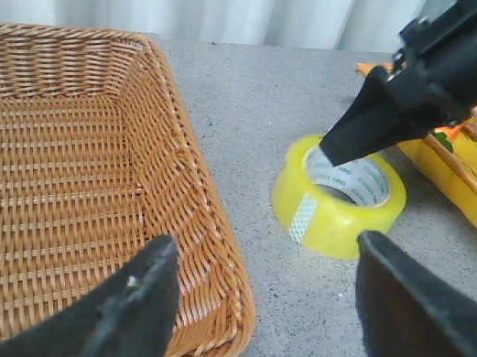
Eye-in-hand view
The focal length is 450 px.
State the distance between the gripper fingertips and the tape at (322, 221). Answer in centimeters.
roughly 24.7 centimeters
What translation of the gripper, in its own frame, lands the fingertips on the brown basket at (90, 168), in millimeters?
Move 139 millimeters left, 65 millimeters down and 245 millimeters forward.
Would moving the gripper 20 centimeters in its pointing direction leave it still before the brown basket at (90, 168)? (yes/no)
yes
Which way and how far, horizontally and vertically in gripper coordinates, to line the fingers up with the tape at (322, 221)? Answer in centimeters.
The alignment correction needed for the tape at (322, 221) in the gripper frame is 4.8 centimeters right and 10.1 centimeters down.
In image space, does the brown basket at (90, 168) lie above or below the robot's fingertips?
The brown basket at (90, 168) appears above the robot's fingertips in the 2D image.
